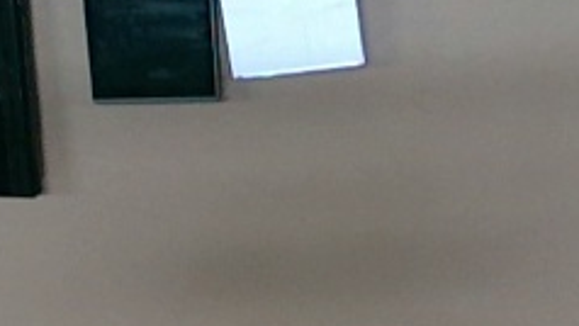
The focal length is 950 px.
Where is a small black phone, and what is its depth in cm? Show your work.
Pixel: (154, 37)
Edges: (85, 28), (214, 24)
Size in the image = √((214 − 85)² + (28 − 24)²) = 129 px
True size ≈ 7.1 cm
Depth = focal length × true size / size in the image = 950 × 7.1 / 129 = 52.3 cm
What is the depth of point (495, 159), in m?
0.543
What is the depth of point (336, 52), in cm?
51.5
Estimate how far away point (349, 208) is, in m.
0.558
